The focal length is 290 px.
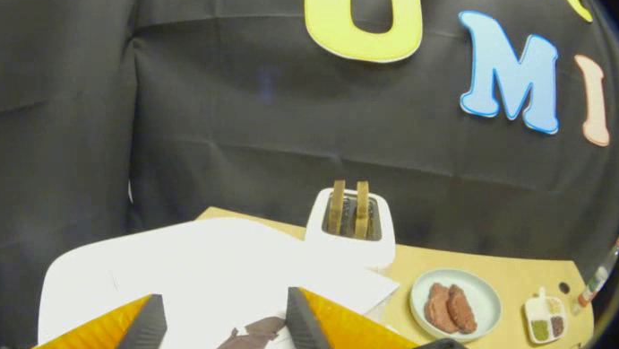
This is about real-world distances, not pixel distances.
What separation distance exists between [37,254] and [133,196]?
0.400 m

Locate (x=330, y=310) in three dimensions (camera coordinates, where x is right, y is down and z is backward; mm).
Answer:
(15, 75, -128)

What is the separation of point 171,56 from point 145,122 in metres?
0.234

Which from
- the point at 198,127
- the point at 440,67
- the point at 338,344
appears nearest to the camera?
the point at 338,344

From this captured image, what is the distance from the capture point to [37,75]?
402 mm

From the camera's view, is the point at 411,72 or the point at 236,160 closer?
the point at 411,72

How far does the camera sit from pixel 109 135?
0.654m

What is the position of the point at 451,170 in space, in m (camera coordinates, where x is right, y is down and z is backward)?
(0.377, -0.009, -0.682)

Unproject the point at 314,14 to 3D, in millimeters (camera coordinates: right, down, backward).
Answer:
(42, -409, -569)

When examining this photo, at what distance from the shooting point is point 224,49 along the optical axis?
62.6 centimetres

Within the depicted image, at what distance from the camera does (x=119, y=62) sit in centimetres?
61.8

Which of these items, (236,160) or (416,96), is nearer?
(416,96)

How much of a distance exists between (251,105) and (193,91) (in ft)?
0.534

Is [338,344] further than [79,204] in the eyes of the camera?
No

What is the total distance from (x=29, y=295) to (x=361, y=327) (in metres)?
0.920

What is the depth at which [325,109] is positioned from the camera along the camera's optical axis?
0.658 m

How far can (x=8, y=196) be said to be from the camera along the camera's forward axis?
39.1cm

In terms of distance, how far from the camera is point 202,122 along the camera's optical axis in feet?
2.293

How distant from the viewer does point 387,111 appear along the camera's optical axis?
645 millimetres

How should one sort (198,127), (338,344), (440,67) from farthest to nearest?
1. (198,127)
2. (440,67)
3. (338,344)

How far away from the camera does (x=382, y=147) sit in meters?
0.677

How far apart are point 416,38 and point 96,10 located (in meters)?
0.820

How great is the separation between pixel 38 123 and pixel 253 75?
557 mm
